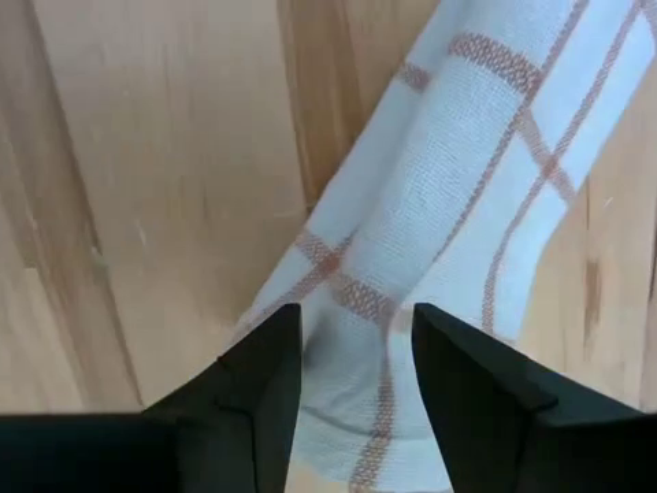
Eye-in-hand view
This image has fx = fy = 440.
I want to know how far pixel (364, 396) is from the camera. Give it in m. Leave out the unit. 0.126
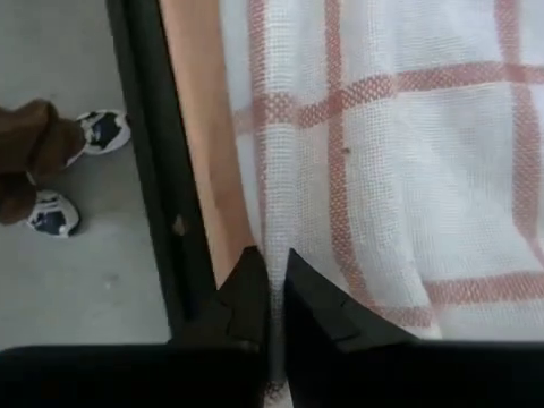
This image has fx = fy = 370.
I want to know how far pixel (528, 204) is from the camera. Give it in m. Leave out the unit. 0.136
